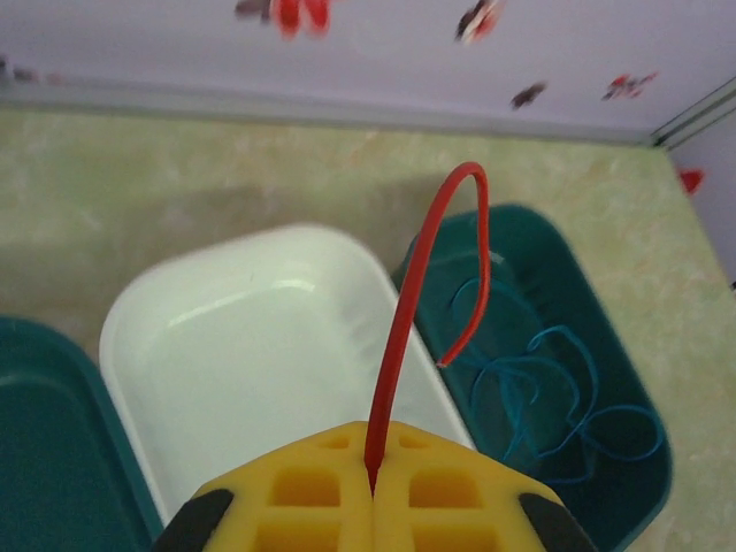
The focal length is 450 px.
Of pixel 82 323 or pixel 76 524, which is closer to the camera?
pixel 76 524

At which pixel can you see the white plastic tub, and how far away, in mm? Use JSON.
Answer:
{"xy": [138, 321], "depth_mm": 240}

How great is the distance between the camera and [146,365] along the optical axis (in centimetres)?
26.4

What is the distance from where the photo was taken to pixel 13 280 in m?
0.260

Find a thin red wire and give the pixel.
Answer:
[403, 345]

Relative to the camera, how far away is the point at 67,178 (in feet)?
0.957

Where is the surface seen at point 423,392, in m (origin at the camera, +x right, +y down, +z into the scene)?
(0.035, 0.074, 0.284)

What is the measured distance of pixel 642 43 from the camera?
1.523 ft

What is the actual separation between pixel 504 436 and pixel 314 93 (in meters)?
0.336

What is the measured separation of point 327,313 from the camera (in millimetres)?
325

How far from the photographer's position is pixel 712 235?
64.7 centimetres

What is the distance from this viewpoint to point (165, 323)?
10.78 inches

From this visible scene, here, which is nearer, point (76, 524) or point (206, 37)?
point (76, 524)

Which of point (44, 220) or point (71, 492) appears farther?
point (44, 220)

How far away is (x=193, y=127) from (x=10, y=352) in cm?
20.1

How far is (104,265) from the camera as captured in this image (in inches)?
11.13

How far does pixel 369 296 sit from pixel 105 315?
0.536ft

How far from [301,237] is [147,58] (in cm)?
19.3

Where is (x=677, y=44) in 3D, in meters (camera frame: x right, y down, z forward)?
(0.333, -0.249, 0.481)
